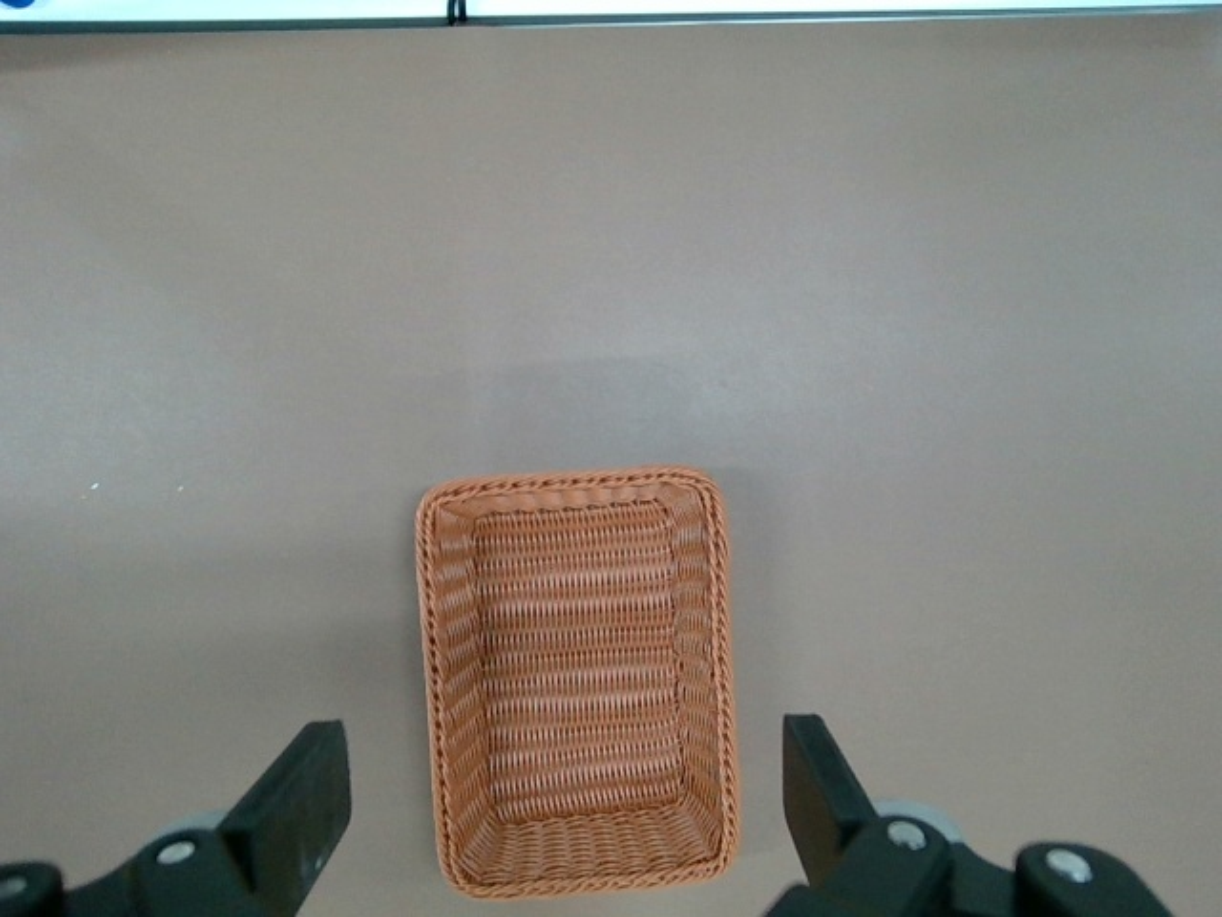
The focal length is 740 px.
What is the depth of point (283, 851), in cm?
11.9
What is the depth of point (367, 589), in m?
0.642
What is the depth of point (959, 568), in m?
0.657
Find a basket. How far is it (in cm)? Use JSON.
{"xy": [575, 600], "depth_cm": 64.5}
